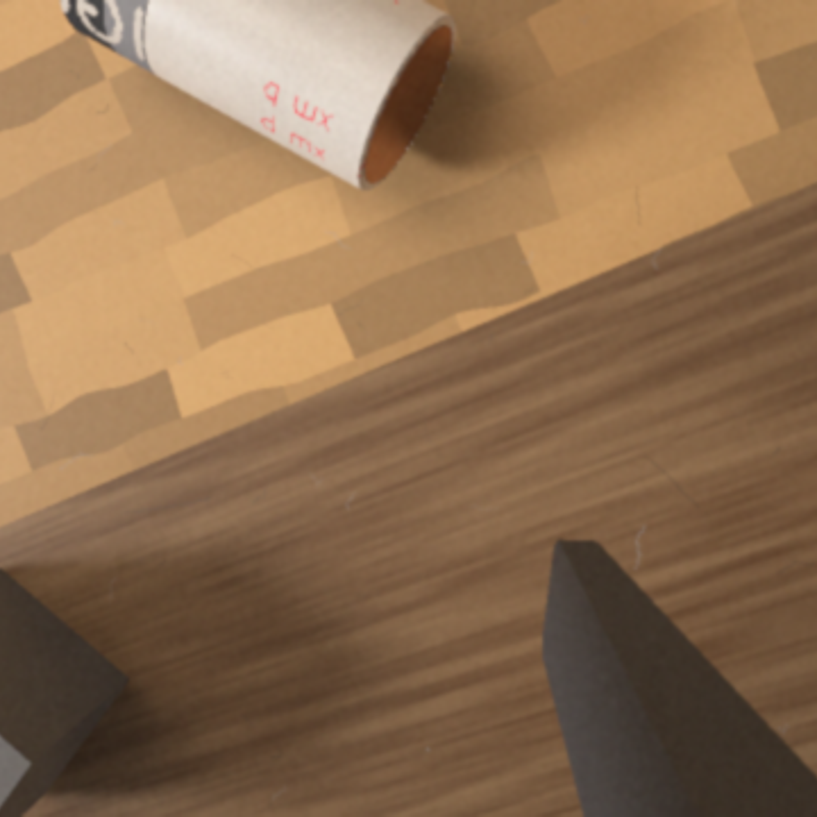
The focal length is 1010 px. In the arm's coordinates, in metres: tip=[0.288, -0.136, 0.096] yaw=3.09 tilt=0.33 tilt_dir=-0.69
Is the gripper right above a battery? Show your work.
Battery: pixel (293, 69)
Spot straight below the gripper: (260, 467)
Offset right in the image: about 0.012 m
Offset up in the image: about 0.060 m
Image right, in the arm's axes = (cos(yaw), sin(yaw)) = (cos(3.09), sin(3.09)) = (-0.999, 0.052)
Image up, in the arm's axes = (-sin(yaw), cos(yaw)) = (-0.052, -0.999)
Move = offset right * image right + offset up * image up = 0.012 * (-0.999, 0.052) + 0.060 * (-0.052, -0.999) = (-0.015, -0.059) m
Goal = tip + move = (0.288, -0.136) + (-0.015, -0.059) = (0.273, -0.195) m
Distance to move = sqrt((-0.015)^2 + (-0.059)^2) = 0.061 m
Lined up (within 0.02 m)? 0.061 >= 0.02, so no
